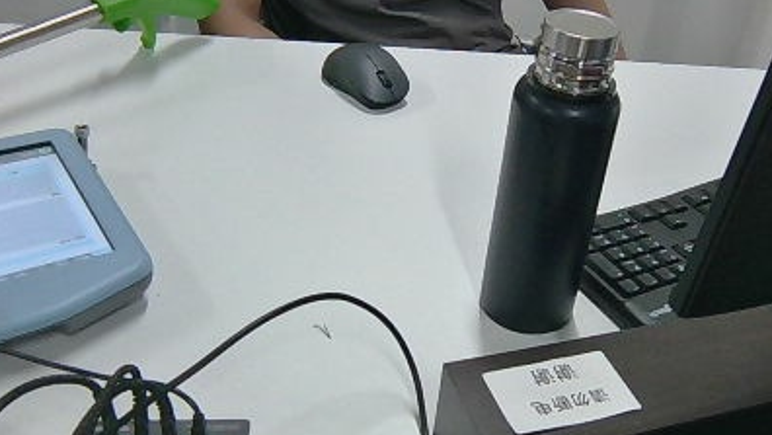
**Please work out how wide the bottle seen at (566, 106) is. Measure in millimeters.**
65

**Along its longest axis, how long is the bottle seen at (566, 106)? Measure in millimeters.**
227

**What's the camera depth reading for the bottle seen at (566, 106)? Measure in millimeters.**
555

